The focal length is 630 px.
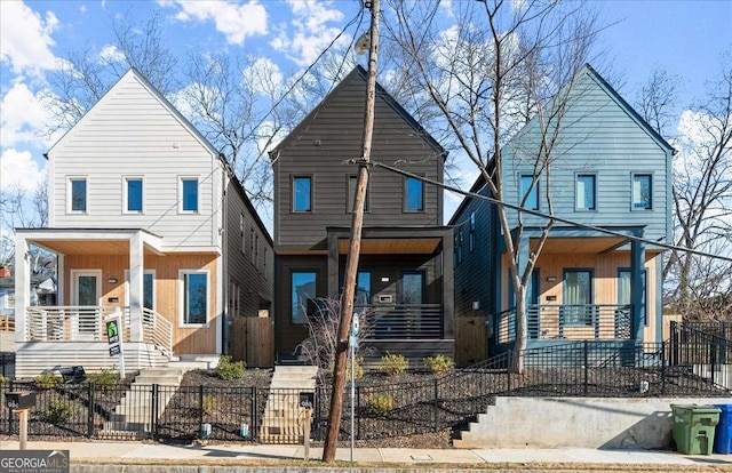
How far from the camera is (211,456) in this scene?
11656 millimetres

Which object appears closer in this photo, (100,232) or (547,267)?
(100,232)

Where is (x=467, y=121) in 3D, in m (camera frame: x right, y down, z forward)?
(2.68, -3.04, 16.67)

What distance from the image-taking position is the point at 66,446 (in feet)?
40.6

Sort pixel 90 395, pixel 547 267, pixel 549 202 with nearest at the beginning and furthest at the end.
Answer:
1. pixel 90 395
2. pixel 549 202
3. pixel 547 267

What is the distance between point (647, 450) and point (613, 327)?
19.9ft

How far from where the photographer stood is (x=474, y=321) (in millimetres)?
20516

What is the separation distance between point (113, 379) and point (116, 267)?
5450 mm

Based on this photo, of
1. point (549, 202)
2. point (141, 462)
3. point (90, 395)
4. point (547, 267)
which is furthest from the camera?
point (547, 267)

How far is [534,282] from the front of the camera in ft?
65.4

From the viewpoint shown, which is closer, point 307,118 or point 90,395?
point 90,395

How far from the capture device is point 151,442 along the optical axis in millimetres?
12852

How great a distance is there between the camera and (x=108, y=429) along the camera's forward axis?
1344 centimetres

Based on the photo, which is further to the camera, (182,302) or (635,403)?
(182,302)

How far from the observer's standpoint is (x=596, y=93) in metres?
19.5

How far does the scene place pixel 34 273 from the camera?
41688mm

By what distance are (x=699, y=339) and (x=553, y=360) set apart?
3.75 metres

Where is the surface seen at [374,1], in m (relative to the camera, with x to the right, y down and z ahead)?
(0.16, -4.29, 11.50)

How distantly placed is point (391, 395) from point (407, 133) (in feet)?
28.9

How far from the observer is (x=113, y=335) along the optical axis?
15.8 m

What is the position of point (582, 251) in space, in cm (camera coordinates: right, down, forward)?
(683, 49, 1984)

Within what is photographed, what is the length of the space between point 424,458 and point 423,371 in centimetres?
480

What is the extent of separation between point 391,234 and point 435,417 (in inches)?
224
